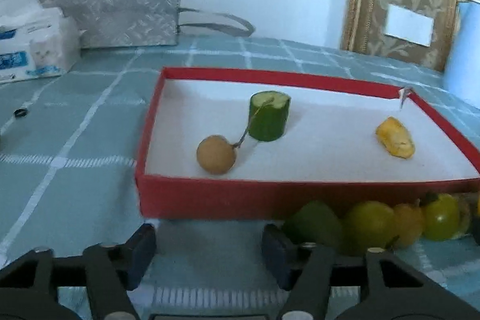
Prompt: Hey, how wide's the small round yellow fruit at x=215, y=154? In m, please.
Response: 0.028 m or so.

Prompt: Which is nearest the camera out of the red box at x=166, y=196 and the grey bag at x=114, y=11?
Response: Should be the red box.

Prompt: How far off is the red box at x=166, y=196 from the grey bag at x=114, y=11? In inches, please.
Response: Around 16.7 in, point to point.

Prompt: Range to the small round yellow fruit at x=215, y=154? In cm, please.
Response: Depth: 21.2 cm.

